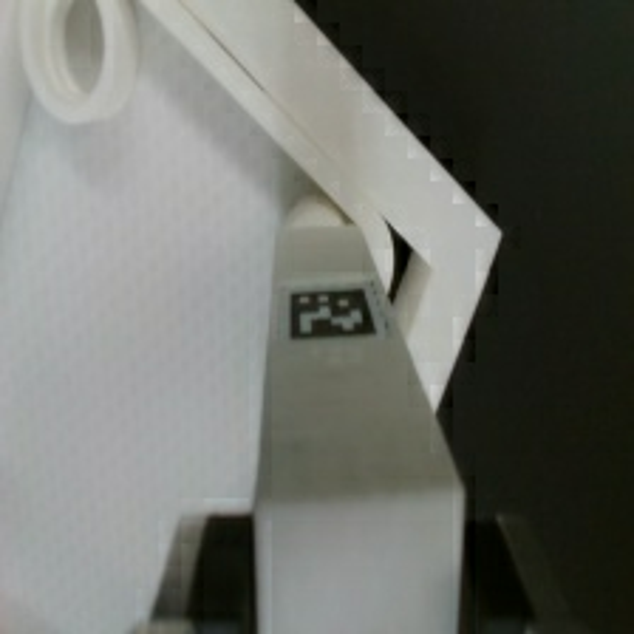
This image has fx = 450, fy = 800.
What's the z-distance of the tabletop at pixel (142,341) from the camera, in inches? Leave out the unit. 7.8
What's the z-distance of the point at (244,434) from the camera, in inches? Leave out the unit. 8.2
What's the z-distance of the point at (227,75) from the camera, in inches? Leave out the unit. 6.3
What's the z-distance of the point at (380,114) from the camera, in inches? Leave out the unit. 6.5
